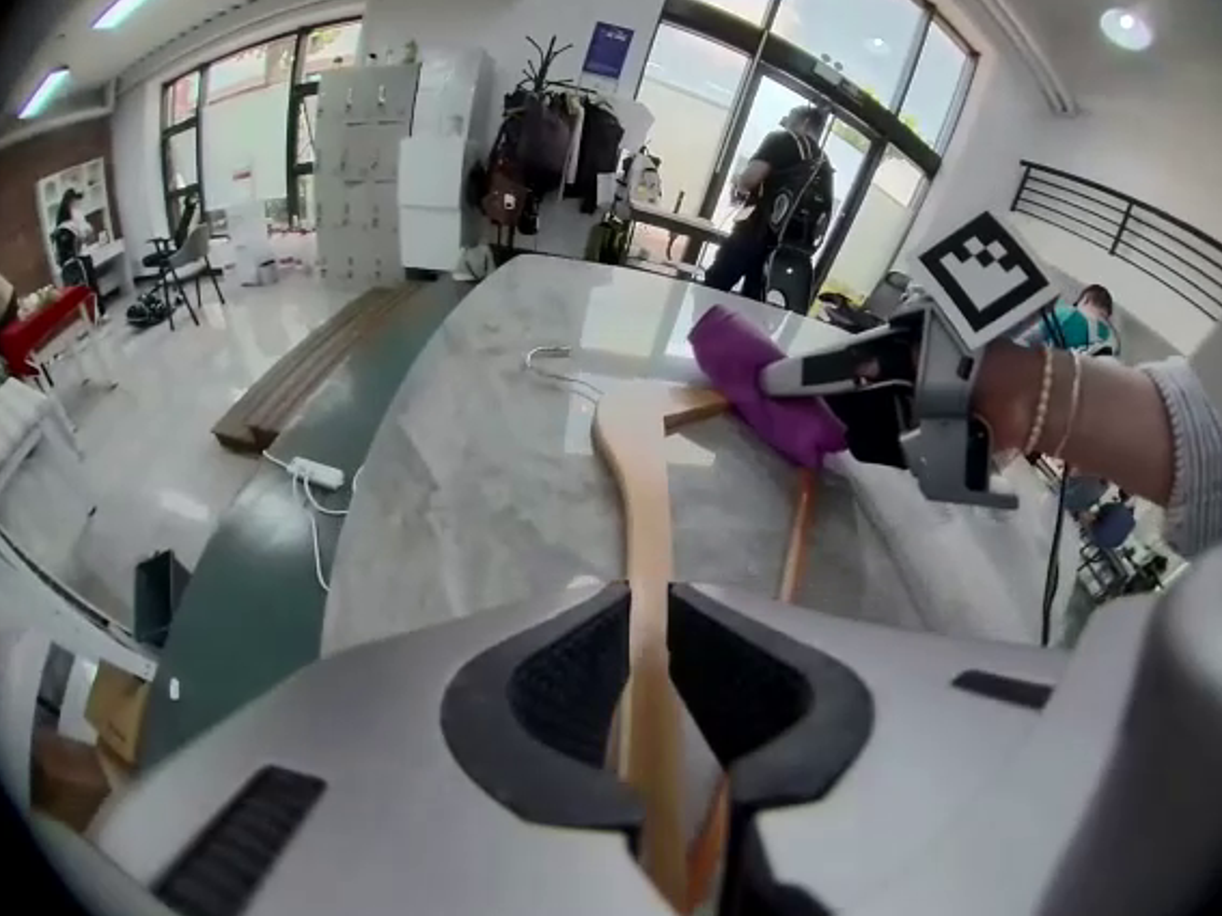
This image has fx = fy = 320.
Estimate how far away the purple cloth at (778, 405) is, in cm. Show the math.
True size ≈ 14.7 cm
Opposite edges: (702, 315), (822, 457)
Size in the image = √((822 − 702)² + (457 − 315)²) = 186 px
Distance = focal length × true size ÷ size in the image = 320 × 14.7 ÷ 186 = 25.3 cm
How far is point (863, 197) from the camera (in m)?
2.84
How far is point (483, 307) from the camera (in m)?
0.29
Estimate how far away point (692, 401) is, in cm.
24.6
